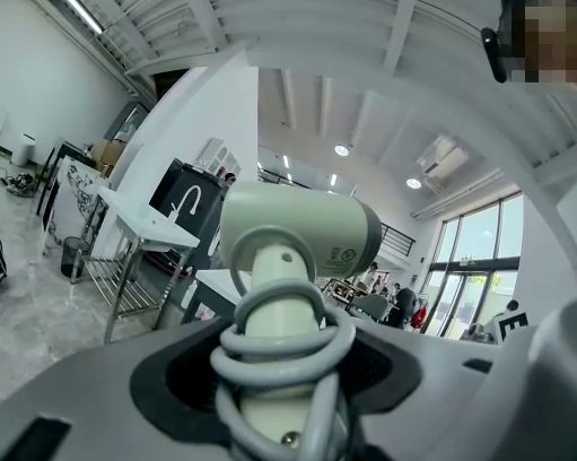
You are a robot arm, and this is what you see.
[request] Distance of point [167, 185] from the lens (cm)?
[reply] about 145.6 cm
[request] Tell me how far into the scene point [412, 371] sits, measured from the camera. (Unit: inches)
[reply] about 2.1 in
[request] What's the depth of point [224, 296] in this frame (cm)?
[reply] about 59.1 cm
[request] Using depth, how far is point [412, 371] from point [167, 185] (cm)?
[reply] about 196.0 cm
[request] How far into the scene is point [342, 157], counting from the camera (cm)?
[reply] about 690.4 cm
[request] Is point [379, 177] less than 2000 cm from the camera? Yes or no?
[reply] yes
